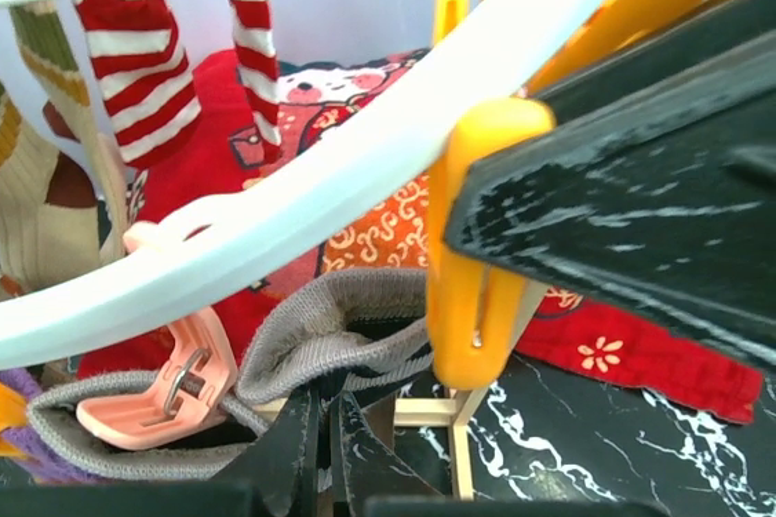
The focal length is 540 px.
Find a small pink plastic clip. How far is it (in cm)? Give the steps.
Pixel: (161, 415)
Edge pixels: (114, 444), (229, 343)
Size in pixels = sqrt((229 - 114)**2 + (444 - 343)**2) = 153 px
Physical size ~ 3.9 cm
Depth = focal length * physical size / size in pixels = 540 * 3.9 / 153 = 13.8 cm
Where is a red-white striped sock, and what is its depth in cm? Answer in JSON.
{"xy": [139, 64], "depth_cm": 35.0}
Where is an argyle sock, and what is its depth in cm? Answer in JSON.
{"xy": [39, 196], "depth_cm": 37.4}
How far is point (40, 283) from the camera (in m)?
0.403
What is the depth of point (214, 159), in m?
0.468
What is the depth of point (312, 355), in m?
0.128
